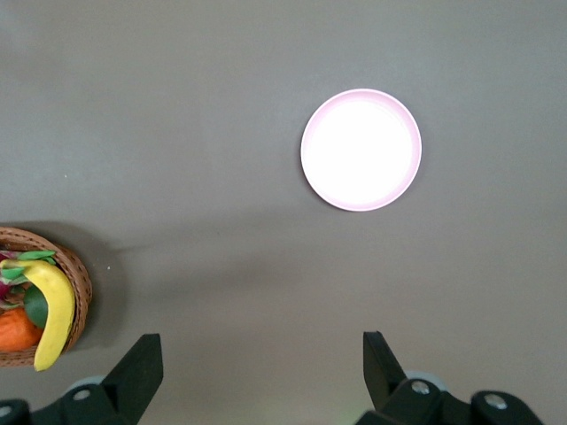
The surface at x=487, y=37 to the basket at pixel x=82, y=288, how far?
distance from the surface at x=487, y=37 to the basket at pixel x=82, y=288 is roughly 78.5cm
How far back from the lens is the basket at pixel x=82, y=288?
The basket at pixel x=82, y=288 is at a depth of 57.0cm.
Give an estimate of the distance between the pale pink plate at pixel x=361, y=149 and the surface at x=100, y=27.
Between the pale pink plate at pixel x=361, y=149 and the surface at x=100, y=27, the distance is 47.9cm.
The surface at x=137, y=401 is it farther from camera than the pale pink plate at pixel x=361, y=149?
no
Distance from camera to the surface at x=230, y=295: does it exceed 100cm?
no
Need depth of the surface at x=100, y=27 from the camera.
The camera sees the surface at x=100, y=27 at a depth of 56.2cm.
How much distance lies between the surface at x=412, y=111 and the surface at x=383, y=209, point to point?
The distance from the surface at x=412, y=111 to the surface at x=383, y=209 is 17.2cm.
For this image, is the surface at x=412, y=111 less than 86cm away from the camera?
yes
